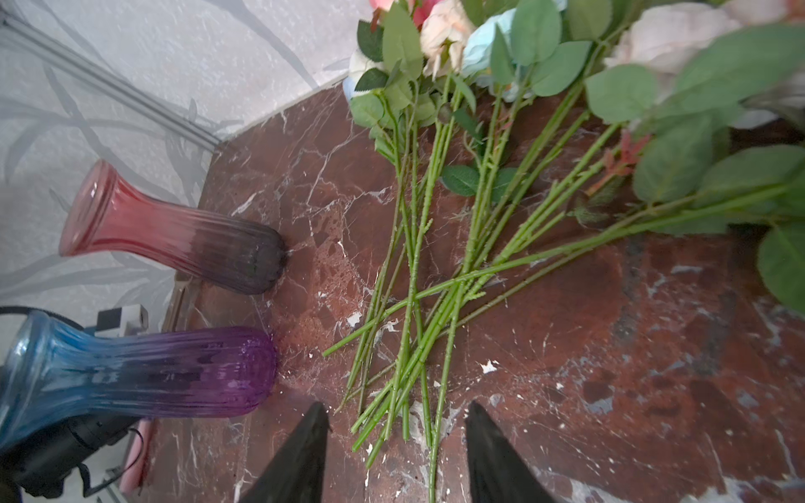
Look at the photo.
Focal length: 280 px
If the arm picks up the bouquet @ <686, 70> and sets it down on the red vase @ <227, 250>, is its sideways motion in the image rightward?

no

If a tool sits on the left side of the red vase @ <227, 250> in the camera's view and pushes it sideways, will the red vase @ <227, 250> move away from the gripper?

no

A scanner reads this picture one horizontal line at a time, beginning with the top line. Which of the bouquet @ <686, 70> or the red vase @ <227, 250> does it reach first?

the bouquet

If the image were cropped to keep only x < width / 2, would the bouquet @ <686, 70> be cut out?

yes

